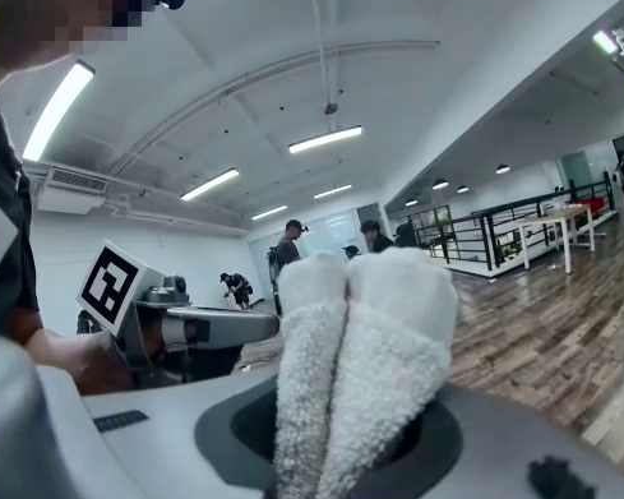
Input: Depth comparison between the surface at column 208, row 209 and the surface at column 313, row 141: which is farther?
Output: surface at column 208, row 209
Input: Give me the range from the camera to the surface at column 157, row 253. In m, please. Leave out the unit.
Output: 3.66
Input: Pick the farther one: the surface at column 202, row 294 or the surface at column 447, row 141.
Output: surface at column 202, row 294
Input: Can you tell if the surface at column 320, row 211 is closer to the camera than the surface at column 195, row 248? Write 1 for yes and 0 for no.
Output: 0
